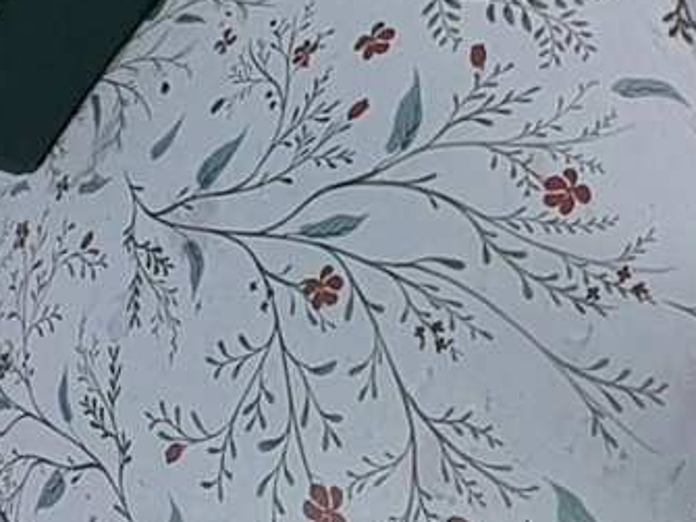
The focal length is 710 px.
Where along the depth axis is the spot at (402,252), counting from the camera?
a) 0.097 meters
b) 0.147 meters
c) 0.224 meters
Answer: c
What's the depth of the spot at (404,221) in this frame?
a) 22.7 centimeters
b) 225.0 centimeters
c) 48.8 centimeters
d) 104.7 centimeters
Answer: a
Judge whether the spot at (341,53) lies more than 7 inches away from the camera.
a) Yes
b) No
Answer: a
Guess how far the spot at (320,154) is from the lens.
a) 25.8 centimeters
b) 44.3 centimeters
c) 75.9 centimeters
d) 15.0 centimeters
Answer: a
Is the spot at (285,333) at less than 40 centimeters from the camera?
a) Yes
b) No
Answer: a
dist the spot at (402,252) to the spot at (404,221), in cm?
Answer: 1.1 centimeters.
